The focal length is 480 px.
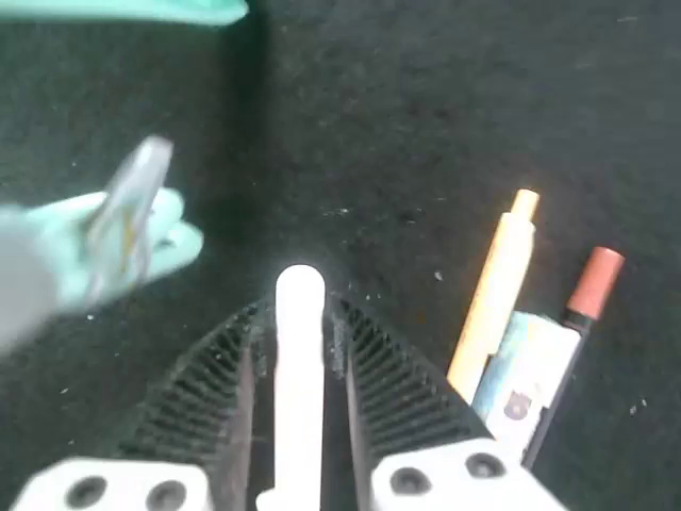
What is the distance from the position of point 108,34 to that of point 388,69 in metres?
0.096

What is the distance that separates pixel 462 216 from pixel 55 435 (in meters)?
0.159

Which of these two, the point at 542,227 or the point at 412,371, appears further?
the point at 542,227

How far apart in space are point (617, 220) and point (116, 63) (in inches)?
7.36

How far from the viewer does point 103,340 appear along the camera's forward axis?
0.164 m

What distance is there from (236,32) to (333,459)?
5.99 inches

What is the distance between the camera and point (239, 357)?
0.108 metres

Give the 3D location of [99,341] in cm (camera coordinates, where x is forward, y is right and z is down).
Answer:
(16.4, -8.0, 3.1)

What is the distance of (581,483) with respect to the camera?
18.0 centimetres

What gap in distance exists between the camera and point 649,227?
0.182 meters

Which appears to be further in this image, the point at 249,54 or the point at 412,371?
the point at 249,54

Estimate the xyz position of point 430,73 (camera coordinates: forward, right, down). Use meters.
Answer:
(0.173, 0.034, -0.063)

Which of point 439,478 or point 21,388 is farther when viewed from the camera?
point 21,388

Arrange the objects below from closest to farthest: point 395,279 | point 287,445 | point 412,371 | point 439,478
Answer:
point 439,478, point 412,371, point 287,445, point 395,279

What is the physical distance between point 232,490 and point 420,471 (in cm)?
3.4

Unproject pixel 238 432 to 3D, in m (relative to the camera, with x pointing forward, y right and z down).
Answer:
(0.093, -0.018, 0.035)

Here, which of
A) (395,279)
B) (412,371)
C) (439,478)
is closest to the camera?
(439,478)

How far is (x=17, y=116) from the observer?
15.9 cm

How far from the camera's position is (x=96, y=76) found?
162mm

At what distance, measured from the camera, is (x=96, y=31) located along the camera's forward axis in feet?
0.531

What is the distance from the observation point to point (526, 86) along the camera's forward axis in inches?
6.95

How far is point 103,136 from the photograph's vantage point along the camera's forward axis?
0.533 feet

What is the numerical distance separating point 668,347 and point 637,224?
49 mm
